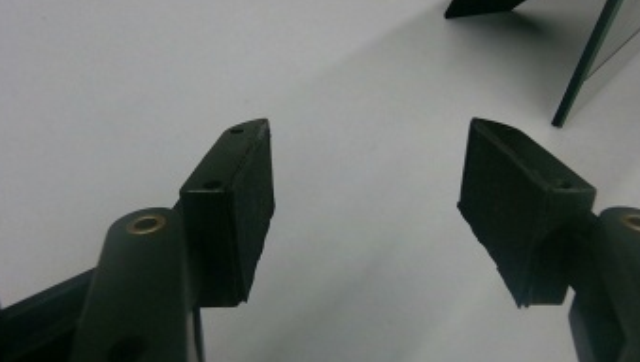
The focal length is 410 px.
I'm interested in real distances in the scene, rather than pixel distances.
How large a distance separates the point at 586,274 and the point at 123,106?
18.7cm

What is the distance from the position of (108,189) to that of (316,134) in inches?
3.47

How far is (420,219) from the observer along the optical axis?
0.557 ft

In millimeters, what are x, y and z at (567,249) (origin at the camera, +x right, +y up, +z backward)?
(47, -13, -75)

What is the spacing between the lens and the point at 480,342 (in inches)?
5.73

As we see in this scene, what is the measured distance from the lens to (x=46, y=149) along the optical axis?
174 mm

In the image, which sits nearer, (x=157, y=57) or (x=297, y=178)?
(x=297, y=178)

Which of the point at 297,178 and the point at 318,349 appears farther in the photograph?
the point at 297,178

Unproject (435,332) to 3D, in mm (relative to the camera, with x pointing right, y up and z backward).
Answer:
(42, -55, -146)

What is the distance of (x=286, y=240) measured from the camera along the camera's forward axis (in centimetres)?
16.1

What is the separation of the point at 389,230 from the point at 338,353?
51 mm

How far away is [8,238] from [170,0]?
0.481 ft

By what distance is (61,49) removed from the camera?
20.5cm

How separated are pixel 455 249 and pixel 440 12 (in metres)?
0.156

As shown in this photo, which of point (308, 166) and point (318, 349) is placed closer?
point (318, 349)

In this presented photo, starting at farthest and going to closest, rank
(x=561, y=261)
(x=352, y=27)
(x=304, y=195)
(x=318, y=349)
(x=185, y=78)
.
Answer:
(x=352, y=27) > (x=185, y=78) > (x=304, y=195) > (x=318, y=349) > (x=561, y=261)

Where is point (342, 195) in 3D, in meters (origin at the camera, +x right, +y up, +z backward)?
(0.010, -0.006, -0.173)

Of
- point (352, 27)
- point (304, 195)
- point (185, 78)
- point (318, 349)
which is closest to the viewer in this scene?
point (318, 349)

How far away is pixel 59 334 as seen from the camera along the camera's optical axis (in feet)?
0.218

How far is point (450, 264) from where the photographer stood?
16.0cm

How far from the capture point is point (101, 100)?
0.190 metres

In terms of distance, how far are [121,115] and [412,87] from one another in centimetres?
13.9

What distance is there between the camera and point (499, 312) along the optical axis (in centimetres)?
15.2
